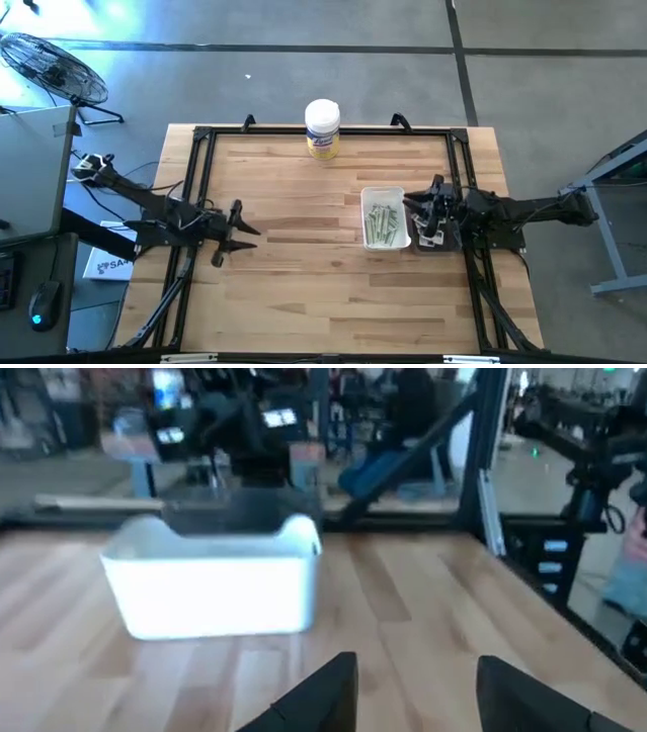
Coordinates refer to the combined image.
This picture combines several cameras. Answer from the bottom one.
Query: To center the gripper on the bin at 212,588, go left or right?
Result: left
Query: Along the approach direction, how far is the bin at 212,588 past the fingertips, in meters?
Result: 0.281
